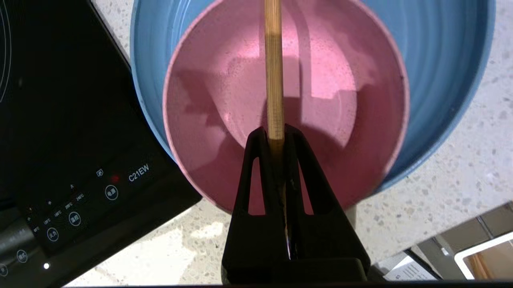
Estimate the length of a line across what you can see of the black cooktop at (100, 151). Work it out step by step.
Actual span ≈ 20.0 cm
Edge pixels: (100, 18), (100, 262)
Apparent span = 262 − 18 = 244 px
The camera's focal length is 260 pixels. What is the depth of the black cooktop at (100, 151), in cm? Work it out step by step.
Distance from the camera = focal length × actual span ÷ apparent span = 260 × 20.0 ÷ 244 = 21.3 cm
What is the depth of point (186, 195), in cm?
19.2
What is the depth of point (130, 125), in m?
0.20
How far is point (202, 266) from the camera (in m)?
0.20
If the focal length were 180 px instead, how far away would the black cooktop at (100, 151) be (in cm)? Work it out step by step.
Distance from the camera = focal length × actual span ÷ apparent span = 180 × 20.0 ÷ 244 = 14.8 cm
